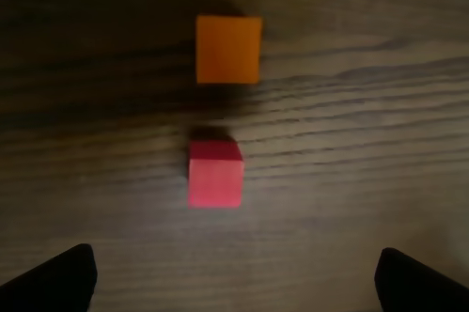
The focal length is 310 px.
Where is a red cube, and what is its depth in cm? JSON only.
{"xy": [216, 166], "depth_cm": 14.4}
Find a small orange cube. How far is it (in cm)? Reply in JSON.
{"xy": [229, 35], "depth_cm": 12.1}
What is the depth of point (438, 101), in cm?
17.7
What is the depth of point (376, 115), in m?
0.174
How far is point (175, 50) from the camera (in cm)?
14.6
